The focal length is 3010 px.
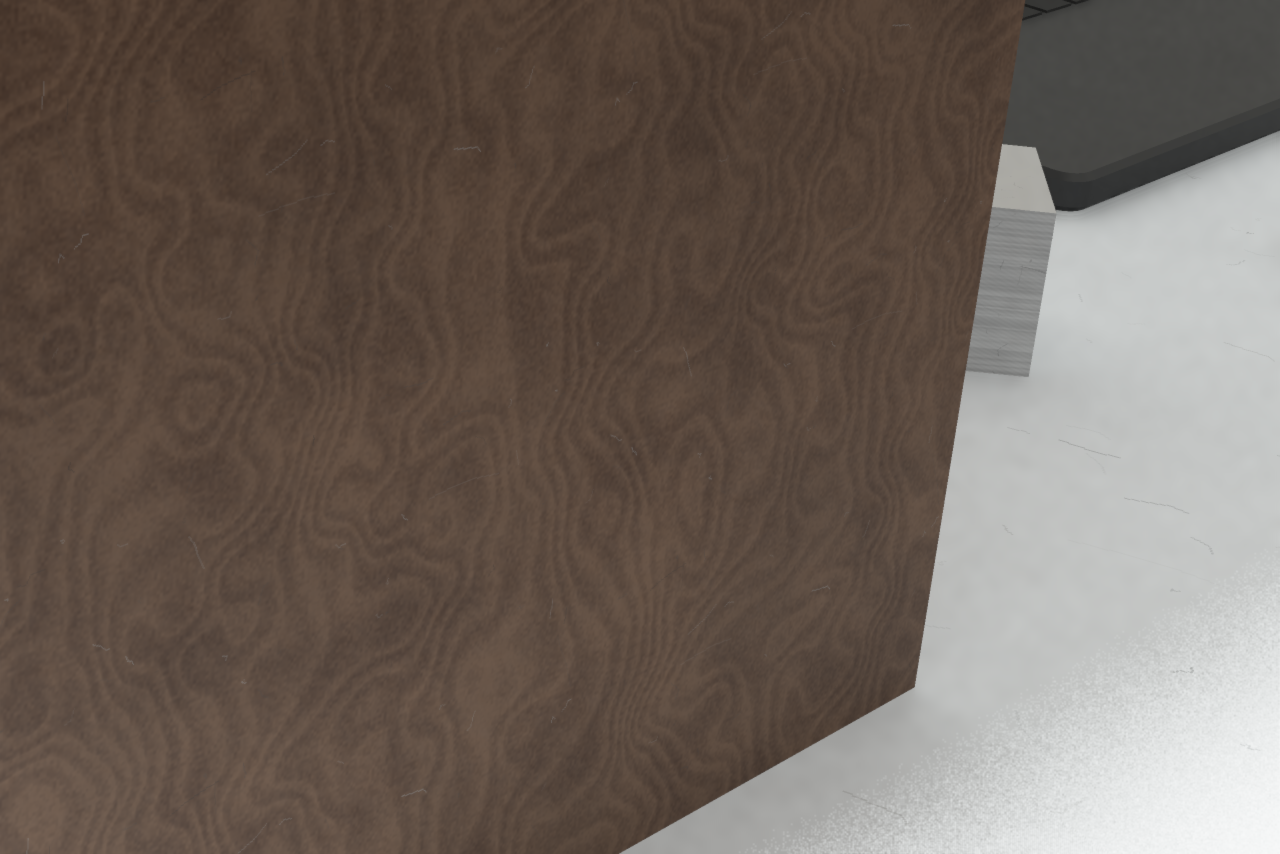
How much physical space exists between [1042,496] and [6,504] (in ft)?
1.175

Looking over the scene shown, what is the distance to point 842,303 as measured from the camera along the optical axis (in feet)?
1.782

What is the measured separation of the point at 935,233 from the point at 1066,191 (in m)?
0.334

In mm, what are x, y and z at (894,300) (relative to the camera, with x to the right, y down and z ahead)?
(47, -23, 557)

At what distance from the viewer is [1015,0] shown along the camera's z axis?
554 millimetres

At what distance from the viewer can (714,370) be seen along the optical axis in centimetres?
51.8

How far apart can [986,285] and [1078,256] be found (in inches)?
4.04

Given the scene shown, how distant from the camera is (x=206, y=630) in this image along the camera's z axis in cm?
43.7

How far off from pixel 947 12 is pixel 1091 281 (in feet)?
1.026

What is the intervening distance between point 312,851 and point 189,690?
0.049 meters

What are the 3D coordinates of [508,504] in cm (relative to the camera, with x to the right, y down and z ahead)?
(-2.1, 1.2, 48.5)

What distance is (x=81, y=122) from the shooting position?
38.4cm

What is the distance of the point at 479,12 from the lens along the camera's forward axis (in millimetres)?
437

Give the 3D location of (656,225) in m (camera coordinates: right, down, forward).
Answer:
(0.003, -0.033, 0.490)

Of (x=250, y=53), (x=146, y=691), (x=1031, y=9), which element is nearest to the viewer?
(x=250, y=53)

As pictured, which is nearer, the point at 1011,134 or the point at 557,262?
the point at 557,262

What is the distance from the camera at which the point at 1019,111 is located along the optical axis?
934 millimetres

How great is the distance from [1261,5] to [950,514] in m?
0.443

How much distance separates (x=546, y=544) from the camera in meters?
0.497

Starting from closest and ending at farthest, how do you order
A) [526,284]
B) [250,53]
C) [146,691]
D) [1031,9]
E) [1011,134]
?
[250,53] → [146,691] → [526,284] → [1011,134] → [1031,9]

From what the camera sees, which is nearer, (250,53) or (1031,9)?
(250,53)

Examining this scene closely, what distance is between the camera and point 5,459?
394 mm
